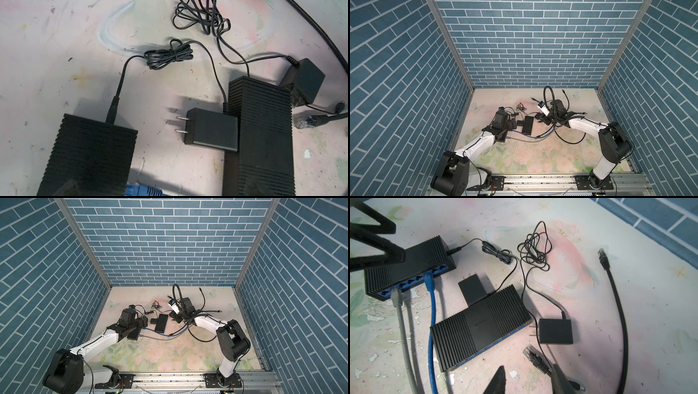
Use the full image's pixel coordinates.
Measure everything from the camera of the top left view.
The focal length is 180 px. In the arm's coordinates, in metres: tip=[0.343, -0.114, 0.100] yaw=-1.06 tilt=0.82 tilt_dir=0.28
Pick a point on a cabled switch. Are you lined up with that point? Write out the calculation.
Cabled switch: at (92, 158)
Where the gripper would land if lowered vertically: (136, 169)
Offset right in the image ~ -0.041 m
Offset up in the image ~ 0.011 m
Image right, in the arm's axes = (cos(yaw), sin(yaw)) = (cos(-1.06), sin(-1.06)) = (0.489, -0.872)
Image up, in the arm's axes = (-sin(yaw), cos(yaw)) = (0.872, 0.489)
Move = offset right * image right + offset up * image up = -0.041 * (0.489, -0.872) + 0.011 * (0.872, 0.489) = (-0.010, 0.041) m
Target = tip + move = (0.343, -0.114) + (-0.010, 0.041) = (0.333, -0.073) m
Length of the move = sqrt((-0.010)**2 + 0.041**2) = 0.042 m
Lined up (within 0.02 m)? 0.042 >= 0.02, so no
